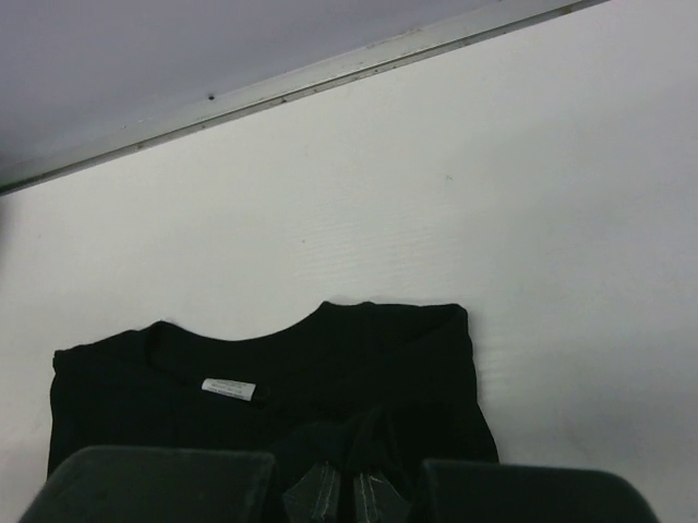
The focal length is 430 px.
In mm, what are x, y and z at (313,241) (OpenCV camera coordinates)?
(-23, -13, 297)

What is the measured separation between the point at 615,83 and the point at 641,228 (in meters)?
0.096

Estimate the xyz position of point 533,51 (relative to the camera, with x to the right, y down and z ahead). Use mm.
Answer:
(126, -140, 285)

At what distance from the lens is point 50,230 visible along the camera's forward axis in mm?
388

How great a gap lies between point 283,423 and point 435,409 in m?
0.095

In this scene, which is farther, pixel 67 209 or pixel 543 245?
pixel 67 209

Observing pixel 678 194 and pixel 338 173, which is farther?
pixel 338 173

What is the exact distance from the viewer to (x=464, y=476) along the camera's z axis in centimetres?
3.5

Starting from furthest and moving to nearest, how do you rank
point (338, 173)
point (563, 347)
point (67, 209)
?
point (67, 209) → point (338, 173) → point (563, 347)

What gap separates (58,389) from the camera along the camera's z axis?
326 mm

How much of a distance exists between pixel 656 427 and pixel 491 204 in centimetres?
14.3

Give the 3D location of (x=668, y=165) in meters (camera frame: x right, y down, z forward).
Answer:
(0.178, -0.053, 0.235)

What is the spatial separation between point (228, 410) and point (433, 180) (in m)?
0.201

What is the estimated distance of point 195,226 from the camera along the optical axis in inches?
13.18

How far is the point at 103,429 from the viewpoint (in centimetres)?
30.1

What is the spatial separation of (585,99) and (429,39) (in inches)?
4.85

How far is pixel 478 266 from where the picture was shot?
10.00 inches

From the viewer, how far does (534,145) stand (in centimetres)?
26.5

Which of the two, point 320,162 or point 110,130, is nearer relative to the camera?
point 320,162

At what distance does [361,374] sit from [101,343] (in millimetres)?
212

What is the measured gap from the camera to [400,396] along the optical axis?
242 millimetres

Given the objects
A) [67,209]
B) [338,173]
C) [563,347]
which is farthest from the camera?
[67,209]

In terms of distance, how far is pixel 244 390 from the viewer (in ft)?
0.918
